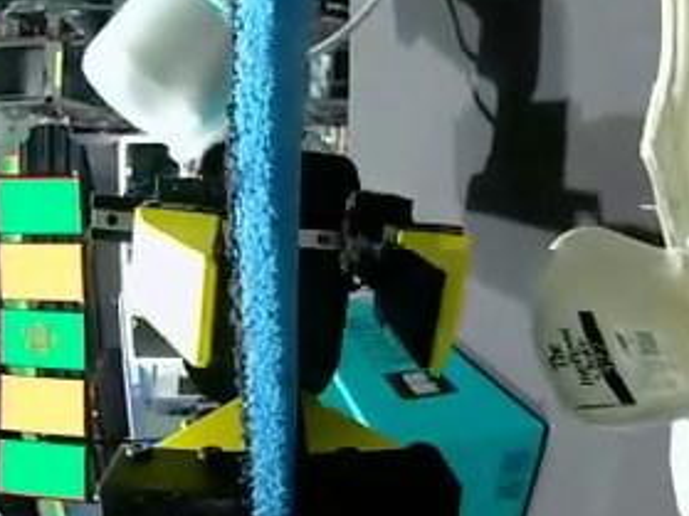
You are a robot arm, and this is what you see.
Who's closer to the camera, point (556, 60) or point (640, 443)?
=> point (640, 443)
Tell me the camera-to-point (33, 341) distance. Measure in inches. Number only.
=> 245.3
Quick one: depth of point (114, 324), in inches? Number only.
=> 253.8
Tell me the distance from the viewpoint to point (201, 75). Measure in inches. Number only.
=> 12.3
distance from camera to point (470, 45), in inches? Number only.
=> 19.2
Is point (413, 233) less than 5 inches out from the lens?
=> No.
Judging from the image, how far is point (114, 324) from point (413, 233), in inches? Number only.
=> 276.8
